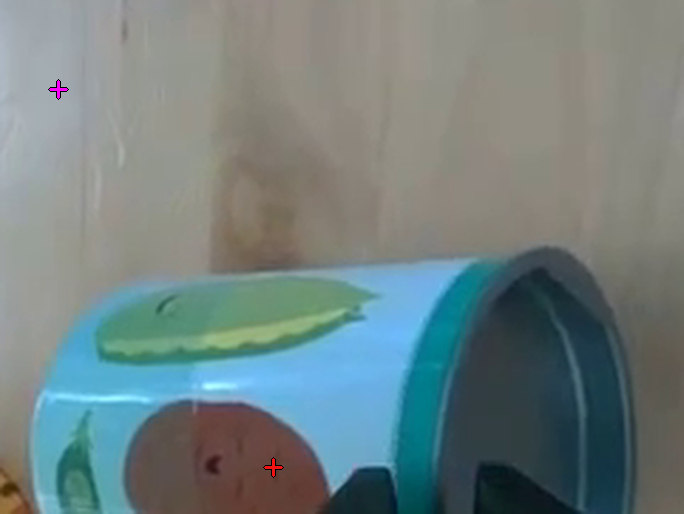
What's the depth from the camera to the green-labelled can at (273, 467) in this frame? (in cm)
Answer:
12.0 cm
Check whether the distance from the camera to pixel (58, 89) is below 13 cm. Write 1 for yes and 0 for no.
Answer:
0
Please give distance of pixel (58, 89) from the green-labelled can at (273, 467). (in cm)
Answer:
18.7 cm
